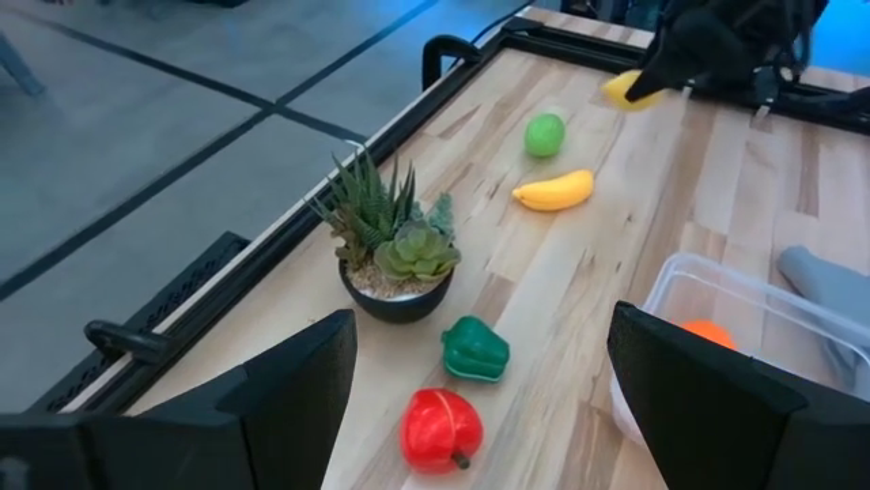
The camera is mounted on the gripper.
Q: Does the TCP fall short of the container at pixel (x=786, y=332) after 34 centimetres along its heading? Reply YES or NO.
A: NO
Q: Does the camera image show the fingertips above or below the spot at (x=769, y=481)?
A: above
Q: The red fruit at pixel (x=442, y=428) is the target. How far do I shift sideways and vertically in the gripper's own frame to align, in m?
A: left by 0.008 metres and down by 0.161 metres
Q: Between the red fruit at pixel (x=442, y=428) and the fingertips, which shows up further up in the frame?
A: the fingertips
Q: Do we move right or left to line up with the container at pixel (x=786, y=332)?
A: right
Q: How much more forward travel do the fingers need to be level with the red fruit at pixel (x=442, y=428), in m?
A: 0.143 metres
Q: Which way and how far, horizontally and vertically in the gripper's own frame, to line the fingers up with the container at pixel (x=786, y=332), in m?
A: right by 0.311 metres and down by 0.154 metres
